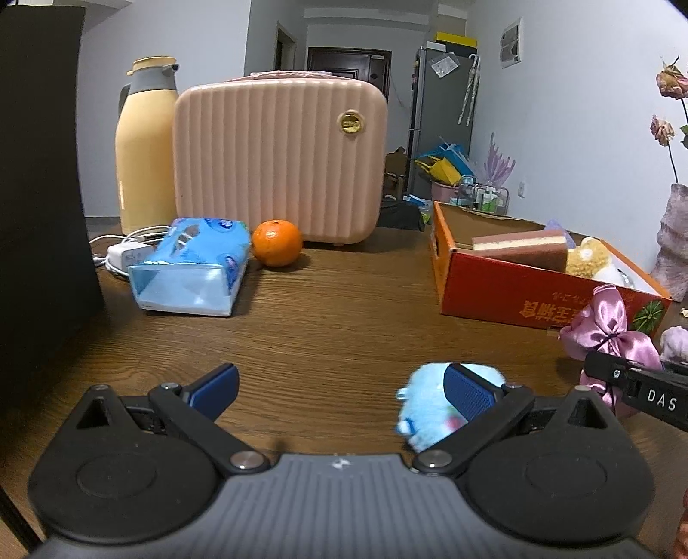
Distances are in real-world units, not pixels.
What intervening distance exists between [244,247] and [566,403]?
1.043 feet

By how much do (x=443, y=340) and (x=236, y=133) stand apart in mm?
347

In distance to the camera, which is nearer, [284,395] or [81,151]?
[284,395]

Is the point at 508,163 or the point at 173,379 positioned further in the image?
the point at 508,163

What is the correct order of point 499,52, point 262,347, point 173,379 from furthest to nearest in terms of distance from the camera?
point 499,52 → point 262,347 → point 173,379

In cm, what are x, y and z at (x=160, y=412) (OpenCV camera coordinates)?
(-5.1, 3.5, 7.5)

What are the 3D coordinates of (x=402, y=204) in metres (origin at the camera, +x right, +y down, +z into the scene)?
(0.223, -0.310, 1.155)

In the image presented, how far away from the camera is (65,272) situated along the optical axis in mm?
214

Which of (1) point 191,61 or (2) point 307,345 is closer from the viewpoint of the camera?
(2) point 307,345

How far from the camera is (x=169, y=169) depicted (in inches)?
16.80

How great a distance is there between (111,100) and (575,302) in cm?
348.9

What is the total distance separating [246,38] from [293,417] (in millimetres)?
2726

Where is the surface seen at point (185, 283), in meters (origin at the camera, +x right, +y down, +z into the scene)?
(-0.140, -0.004, 0.264)

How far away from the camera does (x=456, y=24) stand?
2.426m

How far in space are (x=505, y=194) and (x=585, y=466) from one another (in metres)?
2.090

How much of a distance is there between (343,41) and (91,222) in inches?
155.11

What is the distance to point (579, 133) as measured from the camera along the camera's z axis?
3.256 ft

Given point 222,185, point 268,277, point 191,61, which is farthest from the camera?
point 191,61

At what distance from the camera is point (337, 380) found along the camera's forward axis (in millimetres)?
228

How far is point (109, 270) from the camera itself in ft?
1.113

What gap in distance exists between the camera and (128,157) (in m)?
0.391

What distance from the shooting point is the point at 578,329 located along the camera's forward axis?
0.652 ft

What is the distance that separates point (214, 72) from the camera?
200.4 cm
